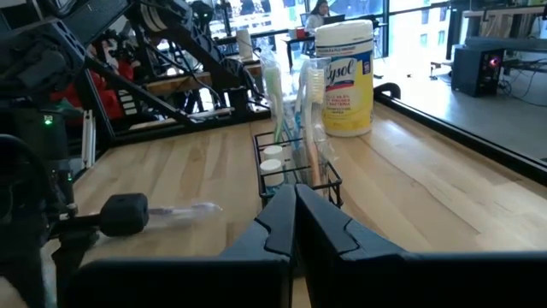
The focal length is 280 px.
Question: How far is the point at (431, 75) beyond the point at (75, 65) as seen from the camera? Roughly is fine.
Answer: 3243 mm

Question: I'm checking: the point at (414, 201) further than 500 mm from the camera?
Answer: no

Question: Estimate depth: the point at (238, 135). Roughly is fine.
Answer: 666 mm

